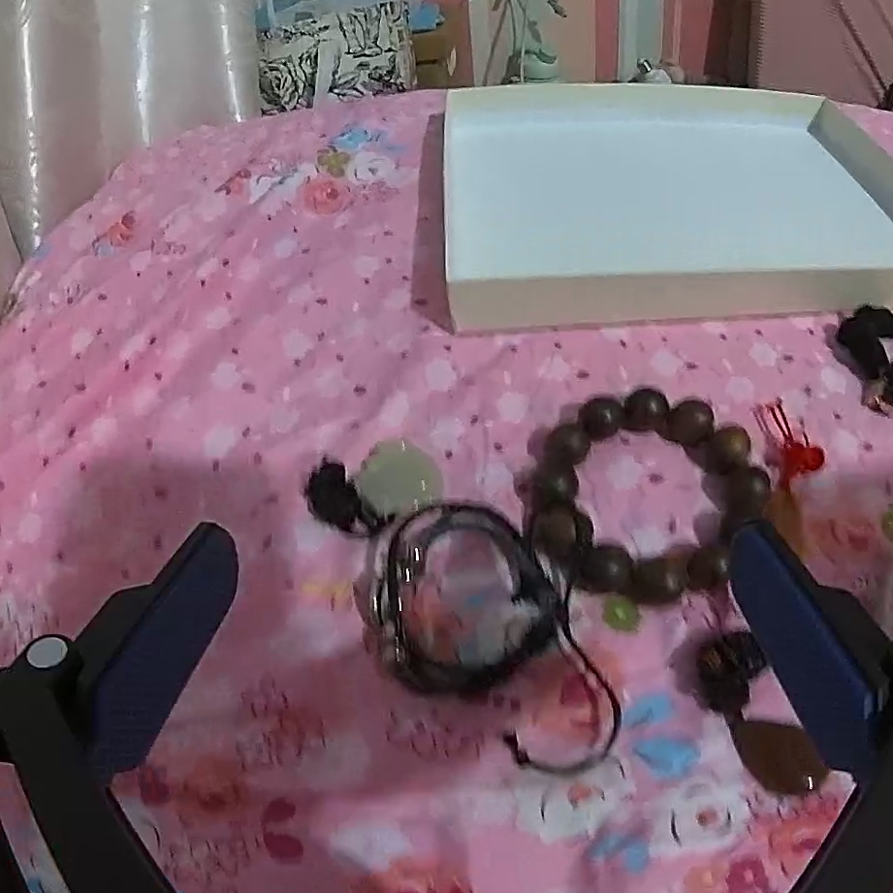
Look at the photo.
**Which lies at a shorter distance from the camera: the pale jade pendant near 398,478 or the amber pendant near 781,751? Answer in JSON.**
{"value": "amber pendant"}

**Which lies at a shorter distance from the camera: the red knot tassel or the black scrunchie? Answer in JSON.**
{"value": "red knot tassel"}

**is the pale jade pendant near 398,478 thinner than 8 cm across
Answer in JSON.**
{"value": true}

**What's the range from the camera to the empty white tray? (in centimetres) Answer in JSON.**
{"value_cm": 27.6}

